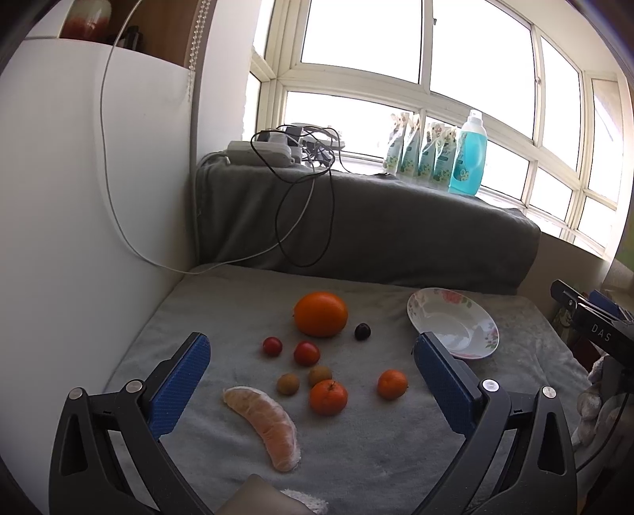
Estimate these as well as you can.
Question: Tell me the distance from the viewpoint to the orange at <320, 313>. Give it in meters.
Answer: 0.321 m

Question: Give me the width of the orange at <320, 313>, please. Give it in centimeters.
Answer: 7.5 cm

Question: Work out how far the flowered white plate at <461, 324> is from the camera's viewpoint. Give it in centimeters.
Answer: 37.5 cm

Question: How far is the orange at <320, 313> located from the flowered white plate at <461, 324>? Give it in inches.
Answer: 10.6 in

